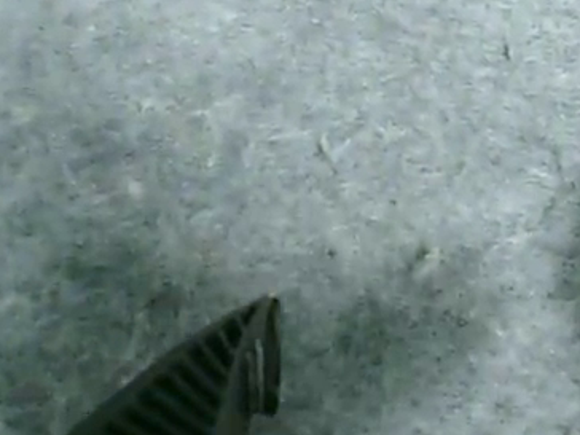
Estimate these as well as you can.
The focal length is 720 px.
Along the viewing direction, how far away is the spot at pixel (78, 211)?
A. 8.6 cm
B. 18.8 cm
B. 18.8 cm
When you look at this photo, can you tell me which of the two, the spot at pixel (438, 26) or the spot at pixel (521, 273), is positioned farther away from the camera that took it?
A. the spot at pixel (438, 26)
B. the spot at pixel (521, 273)
A. the spot at pixel (438, 26)
Any idea how far the spot at pixel (459, 319) is from the spot at pixel (561, 359)?
A. 2.7 cm
B. 10.4 cm
C. 5.3 cm
A. 2.7 cm
Of the two, the spot at pixel (214, 413) and the spot at pixel (561, 359), which is closest to the camera?
A. the spot at pixel (214, 413)
B. the spot at pixel (561, 359)
A. the spot at pixel (214, 413)
